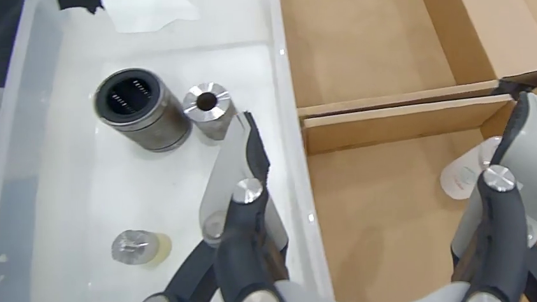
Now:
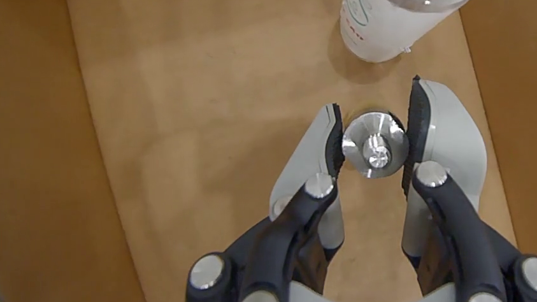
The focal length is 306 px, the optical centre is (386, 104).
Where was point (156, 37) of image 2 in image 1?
[351, 182]
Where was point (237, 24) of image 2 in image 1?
[389, 177]
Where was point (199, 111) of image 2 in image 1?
[370, 223]
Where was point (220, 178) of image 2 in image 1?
[378, 263]
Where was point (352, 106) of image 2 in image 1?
[446, 224]
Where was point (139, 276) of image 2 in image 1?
out of view
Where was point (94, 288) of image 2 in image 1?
out of view
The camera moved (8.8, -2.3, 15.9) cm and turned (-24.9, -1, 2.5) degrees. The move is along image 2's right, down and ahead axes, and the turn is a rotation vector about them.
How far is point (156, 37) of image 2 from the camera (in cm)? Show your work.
Same point in image 1: (351, 182)
Lens distortion: small
With the camera's turn undone = (351, 182) rotated by (24.9, 1, -2.5) degrees = (357, 48)
Shift in x = 357 − 156 = 201 px
Pixels from centre = 357 − 386 = -29 px
Depth = (focal length × move right − pixels from centre × move ahead) / shift = (306 × 8.8 − (-29) × 15.9) / 201 = (2692.8 − (-461.1)) / 201 = 3153.9 / 201 = 15.7 cm
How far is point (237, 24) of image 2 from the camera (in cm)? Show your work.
Same point in image 1: (389, 177)
Lens distortion: small
With the camera's turn undone = (389, 177) rotated by (24.9, 1, -2.5) degrees = (395, 42)
Shift in x = 395 − 237 = 158 px
Pixels from centre = 395 − 386 = 9 px
Depth = (focal length × move right − pixels from centre × move ahead) / shift = (306 × 8.8 − 9 × 15.9) / 158 = (2692.8 − 143.1) / 158 = 2549.7 / 158 = 16.1 cm
